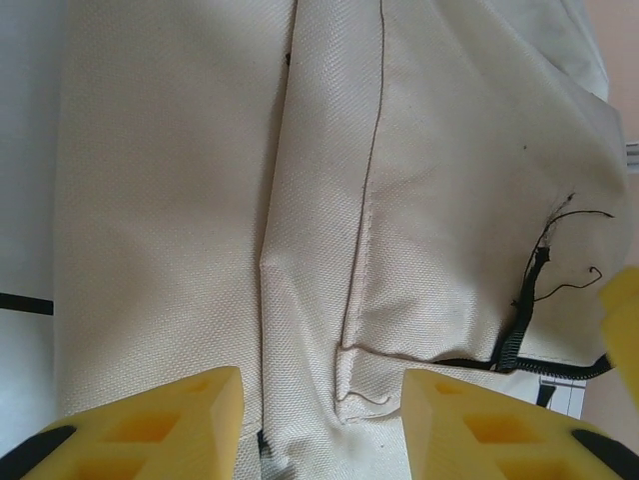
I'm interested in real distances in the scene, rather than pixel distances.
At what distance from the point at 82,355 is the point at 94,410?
3.6cm

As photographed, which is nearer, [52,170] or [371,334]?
[52,170]

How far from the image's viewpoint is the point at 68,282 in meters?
0.100

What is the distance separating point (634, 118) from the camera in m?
0.616

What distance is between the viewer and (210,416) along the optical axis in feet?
0.231

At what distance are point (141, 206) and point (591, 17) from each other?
565 millimetres

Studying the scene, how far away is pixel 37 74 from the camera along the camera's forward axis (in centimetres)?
10.5

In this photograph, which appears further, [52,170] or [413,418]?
[52,170]

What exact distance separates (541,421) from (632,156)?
837 millimetres

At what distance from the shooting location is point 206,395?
7.6cm

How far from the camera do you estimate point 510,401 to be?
2.89 inches

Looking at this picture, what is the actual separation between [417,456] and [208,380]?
0.046 meters

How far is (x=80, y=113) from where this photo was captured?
10.1 centimetres

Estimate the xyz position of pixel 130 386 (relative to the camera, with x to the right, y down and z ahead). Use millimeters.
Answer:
(-50, 38, 104)

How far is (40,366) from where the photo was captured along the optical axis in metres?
0.112

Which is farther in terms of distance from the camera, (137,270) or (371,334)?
(371,334)

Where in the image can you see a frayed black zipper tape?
(519, 320)

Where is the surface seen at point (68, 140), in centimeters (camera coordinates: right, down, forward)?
(-6.4, -2.6, 10.0)
